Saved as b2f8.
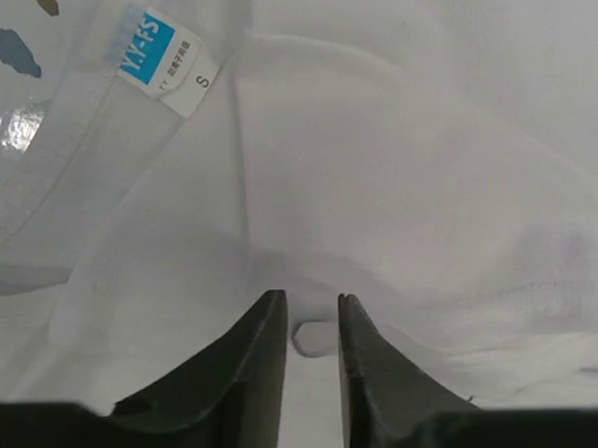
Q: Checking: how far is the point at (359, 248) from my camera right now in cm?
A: About 19.5cm
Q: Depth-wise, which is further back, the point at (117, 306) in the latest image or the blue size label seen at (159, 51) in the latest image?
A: The point at (117, 306) in the latest image
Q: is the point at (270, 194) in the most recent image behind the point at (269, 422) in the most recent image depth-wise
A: Yes
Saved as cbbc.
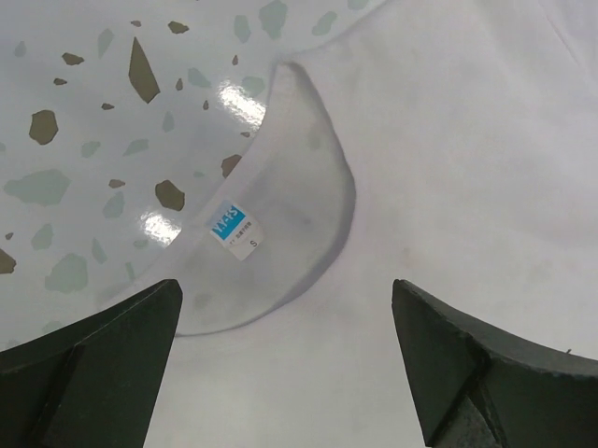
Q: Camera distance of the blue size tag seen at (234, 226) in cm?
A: About 21.4cm
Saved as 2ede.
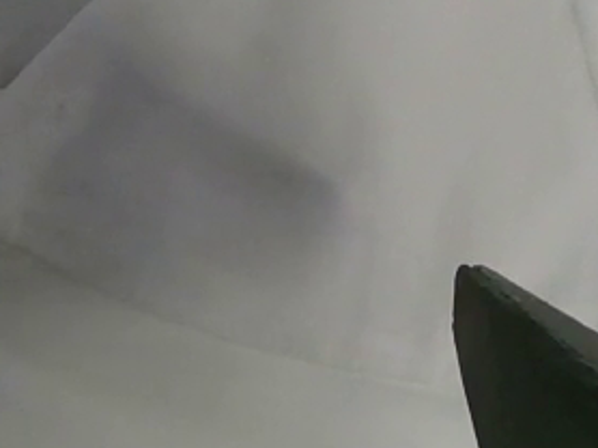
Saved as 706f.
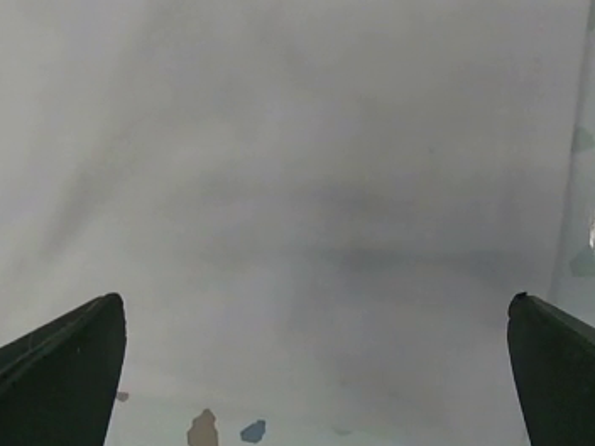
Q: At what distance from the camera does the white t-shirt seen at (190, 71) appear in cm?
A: About 19.3cm
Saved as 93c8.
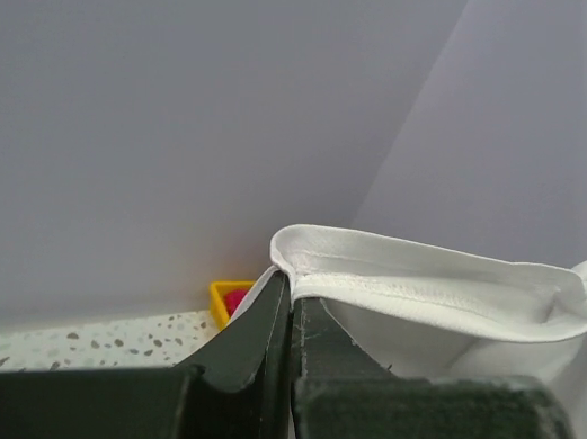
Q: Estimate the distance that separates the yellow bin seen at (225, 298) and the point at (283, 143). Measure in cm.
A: About 35.8cm
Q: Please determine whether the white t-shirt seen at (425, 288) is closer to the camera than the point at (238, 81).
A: Yes
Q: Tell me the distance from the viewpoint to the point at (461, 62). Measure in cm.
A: About 90.0cm
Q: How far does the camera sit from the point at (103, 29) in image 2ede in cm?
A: About 13.9cm
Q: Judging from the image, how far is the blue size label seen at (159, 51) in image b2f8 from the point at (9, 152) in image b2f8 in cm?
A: About 5.7cm
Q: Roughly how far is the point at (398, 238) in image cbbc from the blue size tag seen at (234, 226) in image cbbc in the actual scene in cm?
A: About 9.9cm
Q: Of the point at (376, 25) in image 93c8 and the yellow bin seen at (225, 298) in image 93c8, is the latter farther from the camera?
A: Yes
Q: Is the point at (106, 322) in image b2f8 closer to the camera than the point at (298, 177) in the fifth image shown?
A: Yes
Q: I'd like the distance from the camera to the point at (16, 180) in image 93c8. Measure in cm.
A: About 66.0cm
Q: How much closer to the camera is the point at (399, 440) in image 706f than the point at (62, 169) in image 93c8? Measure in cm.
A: 47.3cm
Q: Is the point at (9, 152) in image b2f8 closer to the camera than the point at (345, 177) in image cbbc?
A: Yes
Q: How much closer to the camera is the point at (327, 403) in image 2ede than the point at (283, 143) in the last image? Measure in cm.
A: 67.0cm
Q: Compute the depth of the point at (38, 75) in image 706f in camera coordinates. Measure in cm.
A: About 20.7cm
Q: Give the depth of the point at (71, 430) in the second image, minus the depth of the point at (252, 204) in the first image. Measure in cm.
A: -10.6cm
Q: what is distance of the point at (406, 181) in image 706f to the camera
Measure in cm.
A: About 18.6cm
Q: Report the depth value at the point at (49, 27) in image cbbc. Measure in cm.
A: About 18.9cm
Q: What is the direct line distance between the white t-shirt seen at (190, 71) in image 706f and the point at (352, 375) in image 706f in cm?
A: About 10.5cm
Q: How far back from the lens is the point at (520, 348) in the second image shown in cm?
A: About 7.9cm
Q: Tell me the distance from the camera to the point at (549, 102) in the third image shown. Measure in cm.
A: About 19.0cm
